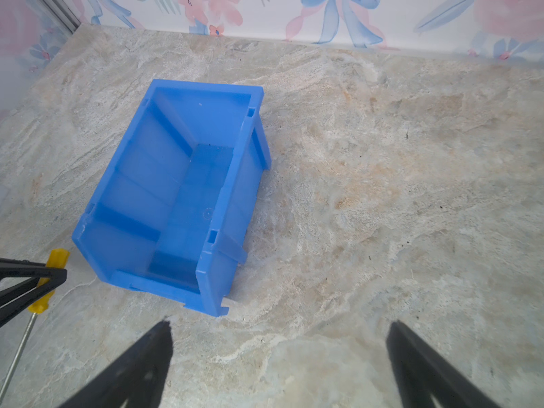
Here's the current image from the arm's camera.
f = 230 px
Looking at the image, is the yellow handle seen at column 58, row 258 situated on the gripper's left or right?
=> Confirmed: left.
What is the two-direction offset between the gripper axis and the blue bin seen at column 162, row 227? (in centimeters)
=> In gripper coordinates, pointing the fingers straight at the blue bin seen at column 162, row 227 calls for a shift of 17.7 cm left and 9.8 cm down.
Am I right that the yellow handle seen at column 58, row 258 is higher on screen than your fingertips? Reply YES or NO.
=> YES.
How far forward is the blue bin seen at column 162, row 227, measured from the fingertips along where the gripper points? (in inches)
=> About 9.0 in.
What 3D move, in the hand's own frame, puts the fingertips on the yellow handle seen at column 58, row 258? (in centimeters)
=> It's 27.0 cm left, 9.5 cm down and 16.0 cm forward in the gripper's frame.
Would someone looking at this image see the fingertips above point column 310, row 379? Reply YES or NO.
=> YES.
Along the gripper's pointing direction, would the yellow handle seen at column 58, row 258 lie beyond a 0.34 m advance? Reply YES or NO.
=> NO
